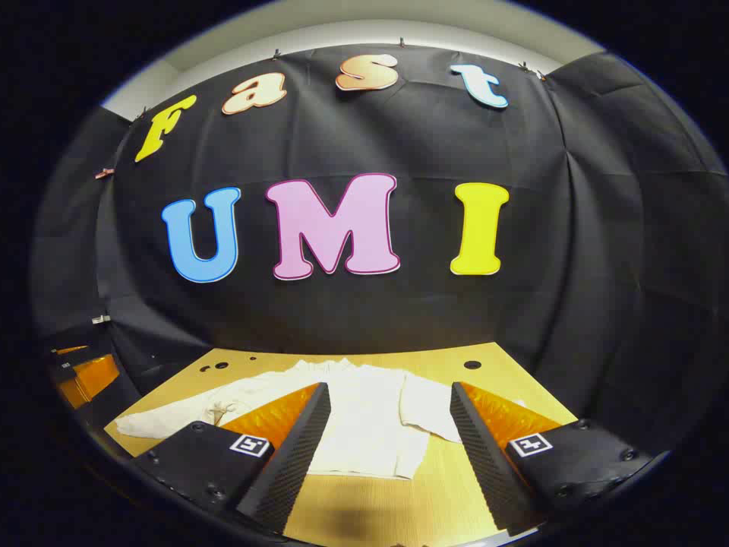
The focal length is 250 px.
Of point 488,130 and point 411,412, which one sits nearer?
point 411,412

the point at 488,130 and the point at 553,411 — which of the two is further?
the point at 488,130

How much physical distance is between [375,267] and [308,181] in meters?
0.319

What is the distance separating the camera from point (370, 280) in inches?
27.05

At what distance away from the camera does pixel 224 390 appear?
508mm

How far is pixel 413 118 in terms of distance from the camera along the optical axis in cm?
56.6

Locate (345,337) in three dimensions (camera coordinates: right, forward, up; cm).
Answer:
(-6.5, 75.7, -23.3)

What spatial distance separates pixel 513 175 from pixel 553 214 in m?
0.221

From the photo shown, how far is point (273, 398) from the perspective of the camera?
0.518 metres

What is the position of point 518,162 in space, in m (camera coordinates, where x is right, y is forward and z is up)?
(0.488, 0.600, 0.417)

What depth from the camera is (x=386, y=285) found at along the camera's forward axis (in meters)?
0.692

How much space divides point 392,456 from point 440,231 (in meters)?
0.632

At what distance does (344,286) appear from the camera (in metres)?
0.690

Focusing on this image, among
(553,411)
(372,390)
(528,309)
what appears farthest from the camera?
(528,309)

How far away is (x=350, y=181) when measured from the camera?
603 mm

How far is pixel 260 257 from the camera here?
651mm

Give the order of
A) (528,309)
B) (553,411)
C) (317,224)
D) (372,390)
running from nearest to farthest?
(553,411) < (372,390) < (317,224) < (528,309)

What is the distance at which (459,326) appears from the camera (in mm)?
745

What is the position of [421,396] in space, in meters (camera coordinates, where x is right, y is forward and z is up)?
(0.131, 0.508, -0.336)

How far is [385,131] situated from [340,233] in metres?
0.356

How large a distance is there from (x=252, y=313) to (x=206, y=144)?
64.9 centimetres

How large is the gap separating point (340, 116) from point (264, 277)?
0.572 meters
